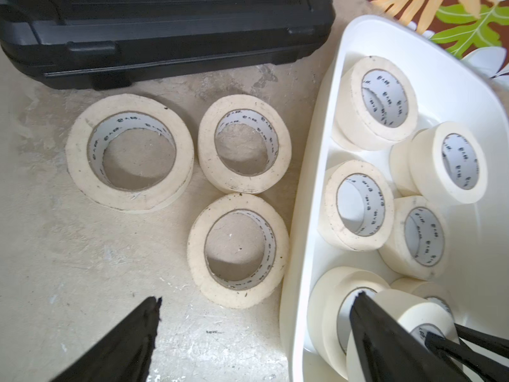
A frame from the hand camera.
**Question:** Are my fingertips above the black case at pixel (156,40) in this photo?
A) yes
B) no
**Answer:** B

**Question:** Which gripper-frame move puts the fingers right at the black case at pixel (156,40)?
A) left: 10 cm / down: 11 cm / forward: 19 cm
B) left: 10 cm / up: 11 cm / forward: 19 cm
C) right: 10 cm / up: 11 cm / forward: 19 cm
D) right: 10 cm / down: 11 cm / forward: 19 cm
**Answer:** B

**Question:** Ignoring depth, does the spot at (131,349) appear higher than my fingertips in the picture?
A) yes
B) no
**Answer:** B

